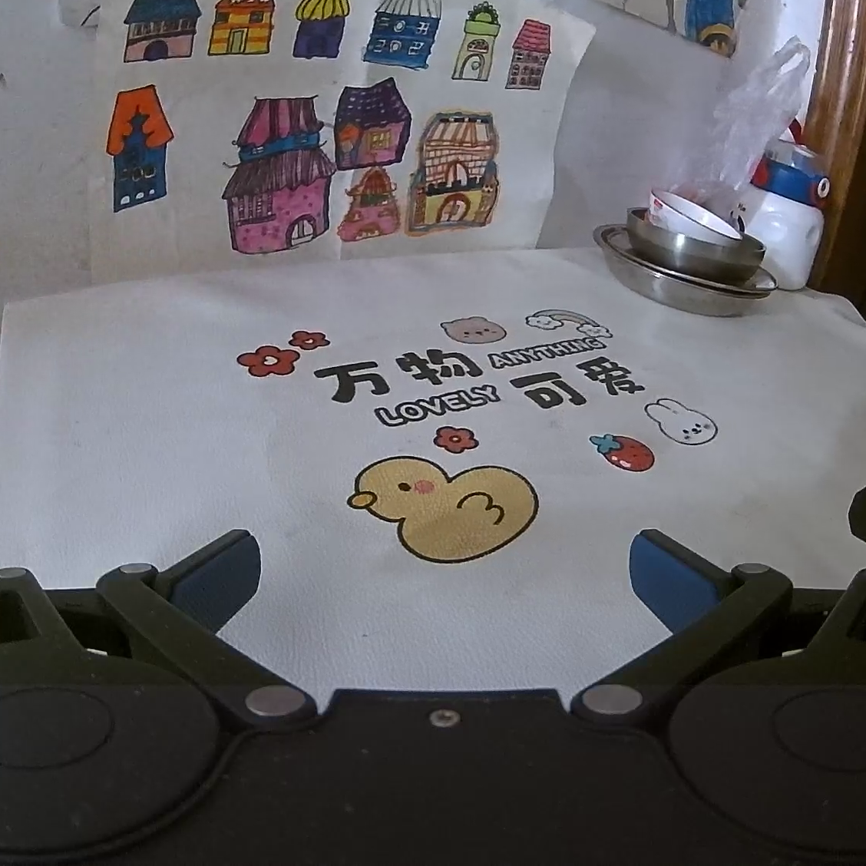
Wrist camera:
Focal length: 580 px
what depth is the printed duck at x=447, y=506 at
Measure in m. 0.218 metres
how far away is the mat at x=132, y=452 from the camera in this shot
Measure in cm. 21.5 centimetres
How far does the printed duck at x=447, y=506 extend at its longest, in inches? 2.8 inches
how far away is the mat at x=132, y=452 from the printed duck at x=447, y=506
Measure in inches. 5.2 inches
